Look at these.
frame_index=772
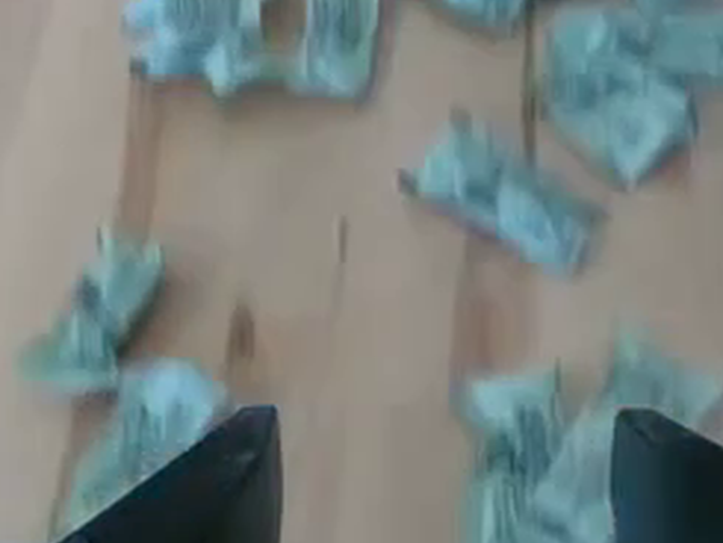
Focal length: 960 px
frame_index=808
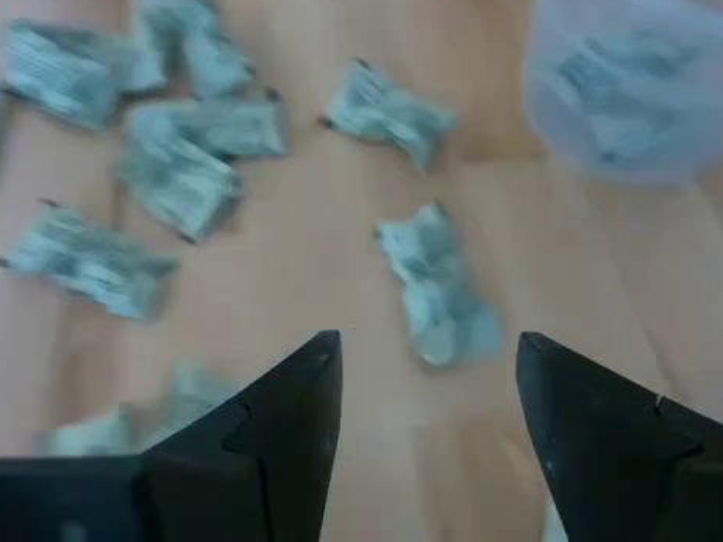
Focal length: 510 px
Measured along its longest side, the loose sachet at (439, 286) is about 2.0 inches.
